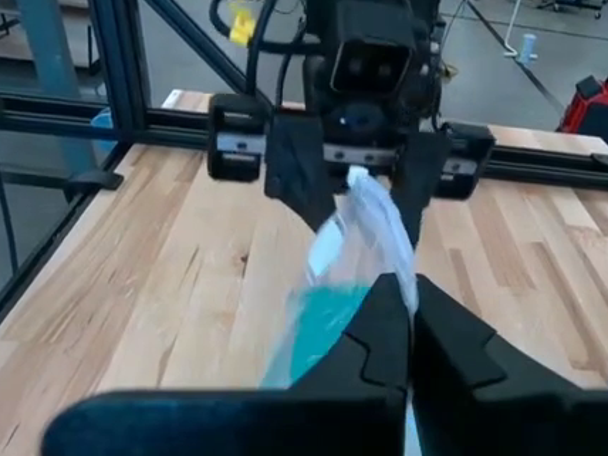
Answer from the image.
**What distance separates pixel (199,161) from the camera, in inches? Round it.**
Approx. 24 inches

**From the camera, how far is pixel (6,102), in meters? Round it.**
Approx. 0.67 meters

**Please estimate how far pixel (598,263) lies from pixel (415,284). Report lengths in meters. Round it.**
Approx. 0.52 meters

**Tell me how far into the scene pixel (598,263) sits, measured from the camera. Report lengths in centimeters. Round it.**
Approx. 50 centimeters

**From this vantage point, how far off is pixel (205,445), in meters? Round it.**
Approx. 0.04 meters

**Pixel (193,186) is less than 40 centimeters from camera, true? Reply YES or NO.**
NO

